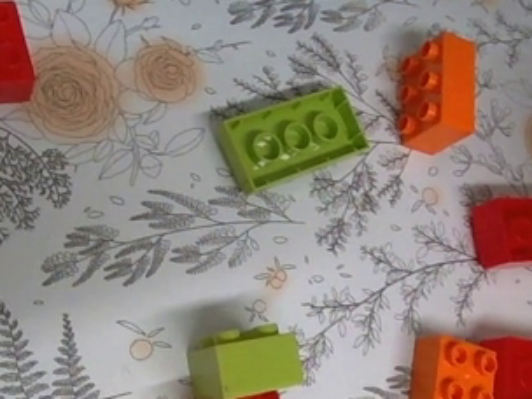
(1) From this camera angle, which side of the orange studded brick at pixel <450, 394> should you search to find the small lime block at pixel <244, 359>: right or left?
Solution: left
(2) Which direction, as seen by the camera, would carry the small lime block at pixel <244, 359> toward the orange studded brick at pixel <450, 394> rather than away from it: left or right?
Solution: right
